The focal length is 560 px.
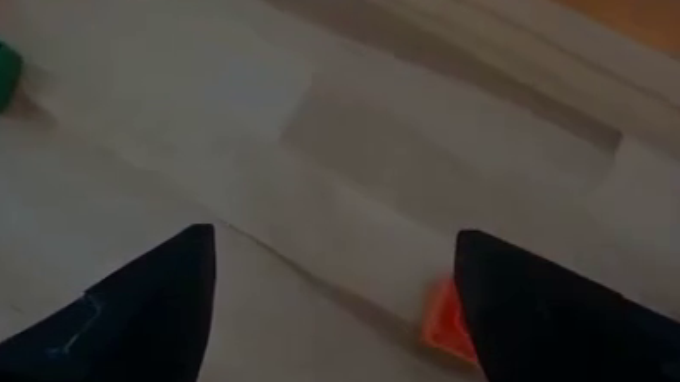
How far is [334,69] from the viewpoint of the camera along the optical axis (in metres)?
0.290

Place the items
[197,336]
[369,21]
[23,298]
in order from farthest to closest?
[369,21] > [23,298] > [197,336]

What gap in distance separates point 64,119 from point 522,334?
259 millimetres

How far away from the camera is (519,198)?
0.937ft

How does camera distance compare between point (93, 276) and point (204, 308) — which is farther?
point (93, 276)

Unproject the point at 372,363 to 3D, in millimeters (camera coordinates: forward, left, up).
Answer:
(267, -14, -80)

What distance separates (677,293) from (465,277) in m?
0.226

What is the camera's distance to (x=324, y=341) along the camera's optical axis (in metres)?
0.267

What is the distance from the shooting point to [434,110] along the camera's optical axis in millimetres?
290

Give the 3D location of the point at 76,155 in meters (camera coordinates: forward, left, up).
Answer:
(0.272, 0.134, 0.018)

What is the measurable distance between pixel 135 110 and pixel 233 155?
5.7cm

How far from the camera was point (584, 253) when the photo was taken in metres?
0.283

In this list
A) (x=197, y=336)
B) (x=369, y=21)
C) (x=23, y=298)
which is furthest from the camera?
(x=369, y=21)

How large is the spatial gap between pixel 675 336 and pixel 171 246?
72mm

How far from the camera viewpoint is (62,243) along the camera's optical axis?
26.5 centimetres

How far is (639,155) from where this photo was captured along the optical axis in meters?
0.293

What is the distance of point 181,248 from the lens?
93 millimetres

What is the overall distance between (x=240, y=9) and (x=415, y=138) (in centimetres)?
11.6

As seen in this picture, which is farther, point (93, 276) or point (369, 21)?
point (369, 21)

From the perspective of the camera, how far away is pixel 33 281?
261mm

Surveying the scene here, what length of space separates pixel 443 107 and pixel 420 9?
0.056 m

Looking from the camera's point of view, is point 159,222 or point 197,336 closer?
point 197,336

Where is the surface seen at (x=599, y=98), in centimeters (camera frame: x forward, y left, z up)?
(29.7, -13.3, 4.8)
